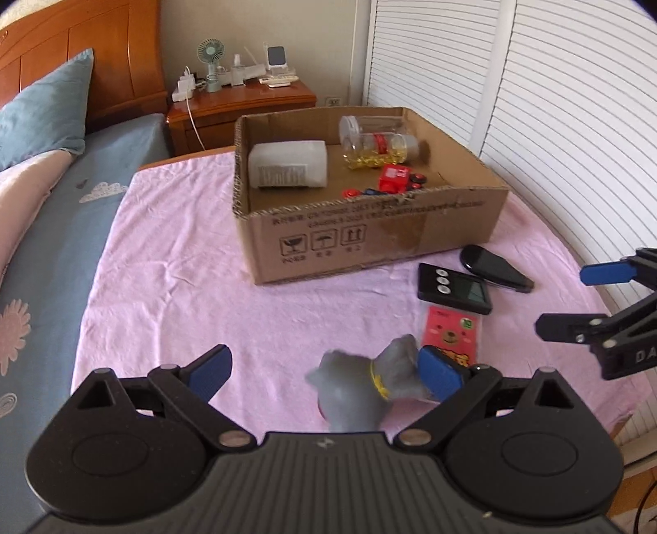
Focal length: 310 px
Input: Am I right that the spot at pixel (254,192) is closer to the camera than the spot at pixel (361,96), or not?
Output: yes
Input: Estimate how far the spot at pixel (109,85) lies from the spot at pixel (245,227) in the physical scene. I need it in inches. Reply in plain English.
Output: Close to 41.4 inches.
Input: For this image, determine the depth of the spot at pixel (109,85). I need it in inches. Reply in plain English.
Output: Approximately 27.6 inches.
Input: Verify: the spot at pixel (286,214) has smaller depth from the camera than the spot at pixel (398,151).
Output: yes
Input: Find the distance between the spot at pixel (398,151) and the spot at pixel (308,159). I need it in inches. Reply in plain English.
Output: 5.0 inches or so.
